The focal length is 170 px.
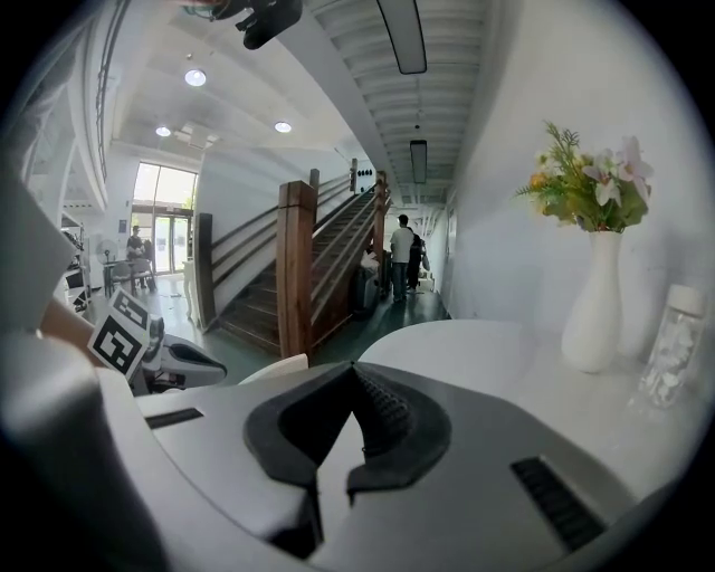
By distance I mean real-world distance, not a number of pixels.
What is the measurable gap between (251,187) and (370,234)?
6.064 feet

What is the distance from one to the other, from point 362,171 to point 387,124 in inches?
181.23

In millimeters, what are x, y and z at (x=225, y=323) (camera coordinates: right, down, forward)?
(-1436, 463, 1552)

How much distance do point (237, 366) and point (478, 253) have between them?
2322 mm

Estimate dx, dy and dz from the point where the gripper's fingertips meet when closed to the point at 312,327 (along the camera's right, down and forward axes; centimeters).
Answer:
(-36.3, 33.7, 125.3)

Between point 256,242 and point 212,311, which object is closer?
point 212,311

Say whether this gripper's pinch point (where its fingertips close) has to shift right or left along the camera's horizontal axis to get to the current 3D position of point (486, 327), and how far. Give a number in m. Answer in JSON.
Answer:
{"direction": "right", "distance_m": 0.292}

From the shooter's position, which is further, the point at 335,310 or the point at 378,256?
the point at 378,256

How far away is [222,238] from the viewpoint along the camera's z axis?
65.47 inches

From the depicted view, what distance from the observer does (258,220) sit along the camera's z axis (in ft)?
6.939

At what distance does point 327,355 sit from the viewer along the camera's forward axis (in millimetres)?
1406

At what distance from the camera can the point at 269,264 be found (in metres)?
2.350

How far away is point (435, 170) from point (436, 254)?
2095mm

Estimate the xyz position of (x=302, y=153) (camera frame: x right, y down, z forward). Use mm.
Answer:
(-1022, -2401, 2664)

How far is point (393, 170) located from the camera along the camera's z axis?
280.1 cm

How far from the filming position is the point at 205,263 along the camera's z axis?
4.864 ft

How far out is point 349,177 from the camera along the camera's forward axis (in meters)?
4.512

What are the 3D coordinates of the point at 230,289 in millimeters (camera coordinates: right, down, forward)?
(-1565, 109, 1824)

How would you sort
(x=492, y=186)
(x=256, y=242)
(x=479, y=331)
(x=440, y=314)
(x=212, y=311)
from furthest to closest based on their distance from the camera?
(x=440, y=314) > (x=256, y=242) > (x=212, y=311) > (x=492, y=186) > (x=479, y=331)

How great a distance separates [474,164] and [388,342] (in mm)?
2141

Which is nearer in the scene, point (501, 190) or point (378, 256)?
point (501, 190)

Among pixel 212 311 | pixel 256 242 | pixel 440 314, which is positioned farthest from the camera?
pixel 440 314

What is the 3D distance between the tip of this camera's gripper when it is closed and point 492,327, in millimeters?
372

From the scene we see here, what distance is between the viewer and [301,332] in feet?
3.184

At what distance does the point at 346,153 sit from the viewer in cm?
490.1

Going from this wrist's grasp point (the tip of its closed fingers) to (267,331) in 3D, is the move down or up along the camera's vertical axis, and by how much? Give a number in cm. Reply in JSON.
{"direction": "down", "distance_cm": 41.7}

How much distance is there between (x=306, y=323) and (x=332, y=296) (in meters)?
0.646
